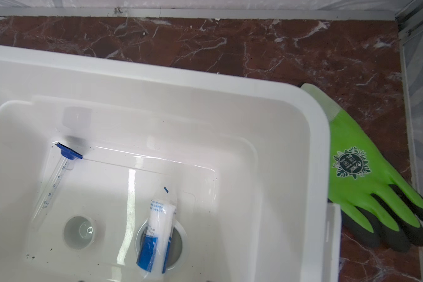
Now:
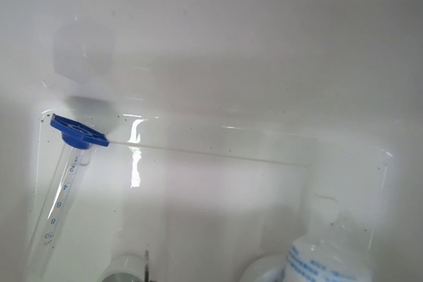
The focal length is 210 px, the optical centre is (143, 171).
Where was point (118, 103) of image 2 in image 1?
[91, 140]
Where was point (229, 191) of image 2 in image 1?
[141, 187]
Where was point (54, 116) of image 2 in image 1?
[58, 143]
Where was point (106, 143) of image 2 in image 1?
[81, 157]
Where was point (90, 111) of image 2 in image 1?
[77, 143]
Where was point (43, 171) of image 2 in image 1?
[48, 171]
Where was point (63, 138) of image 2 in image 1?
[61, 152]
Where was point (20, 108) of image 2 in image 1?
[44, 138]
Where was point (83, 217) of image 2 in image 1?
[65, 197]
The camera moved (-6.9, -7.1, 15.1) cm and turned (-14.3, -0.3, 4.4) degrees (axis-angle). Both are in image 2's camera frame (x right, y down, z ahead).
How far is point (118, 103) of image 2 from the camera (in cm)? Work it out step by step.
Same point in image 1: (91, 140)
Lens distortion: small
Without the rotation = (91, 140) rotated by (14.3, 0.3, -4.4) degrees = (84, 88)
Disparity in x = 84 − 118 = -34 px
Pixels from centre = 84 − 143 = -59 px
Depth = (focal length × move right − pixels from centre × move ahead) ÷ disparity = (210 × (-6.9) − (-59) × 15.1) ÷ (-34) = (-1449 − (-890.9)) ÷ (-34) = -558.1 ÷ (-34) = 16.4 cm
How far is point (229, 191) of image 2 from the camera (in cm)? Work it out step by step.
Same point in image 1: (141, 187)
Lens distortion: small
Without the rotation = (141, 187) rotated by (14.3, 0.3, -4.4) degrees = (141, 134)
Disparity in x = 141 − 229 = -88 px
Pixels from centre = 141 − 143 = -2 px
Depth = (focal length × move right − pixels from centre × move ahead) ÷ disparity = (210 × (-6.9) − (-2) × 15.1) ÷ (-88) = (-1449 − (-30.2)) ÷ (-88) = -1418.8 ÷ (-88) = 16.1 cm
